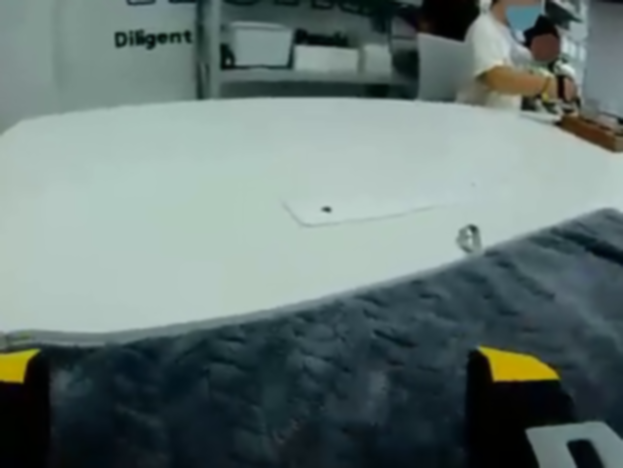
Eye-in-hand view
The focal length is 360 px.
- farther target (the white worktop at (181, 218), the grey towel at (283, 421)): white worktop
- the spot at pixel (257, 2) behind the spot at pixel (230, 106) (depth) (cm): 140
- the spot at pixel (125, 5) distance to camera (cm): 177
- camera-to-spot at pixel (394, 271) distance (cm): 26
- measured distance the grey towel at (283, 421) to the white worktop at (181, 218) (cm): 21
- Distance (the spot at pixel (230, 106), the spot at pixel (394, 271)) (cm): 62
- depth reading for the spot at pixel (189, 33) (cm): 206
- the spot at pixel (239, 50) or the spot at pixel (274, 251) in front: spot at pixel (274, 251)
